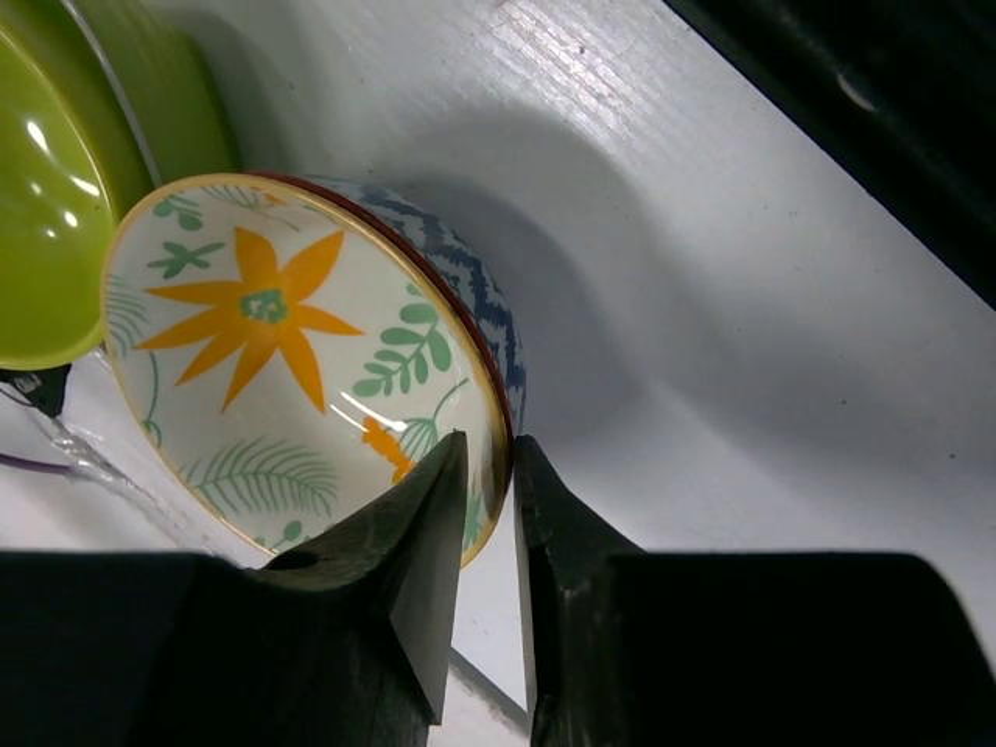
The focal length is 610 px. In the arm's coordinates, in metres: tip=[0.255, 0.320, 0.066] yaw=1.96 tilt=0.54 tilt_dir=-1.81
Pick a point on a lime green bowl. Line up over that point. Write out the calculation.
Lime green bowl: at (64, 203)
Where the gripper would land: (569, 348)
Offset right in the image ≈ -0.157 m
Offset up in the image ≈ 0.037 m
Image right, in the arm's axes = (cos(yaw), sin(yaw)) = (cos(1.96), sin(1.96)) = (-0.379, 0.925)
Image up, in the arm's axes = (-sin(yaw), cos(yaw)) = (-0.925, -0.379)
Move = offset right * image right + offset up * image up = -0.157 * (-0.379, 0.925) + 0.037 * (-0.925, -0.379) = (0.025, -0.159) m
Goal = tip + move = (0.255, 0.320) + (0.025, -0.159) = (0.280, 0.161) m
Distance to move = sqrt(0.025^2 + (-0.159)^2) = 0.161 m
Lined up before moving (within 0.02 m)? 0.161 >= 0.02, so no
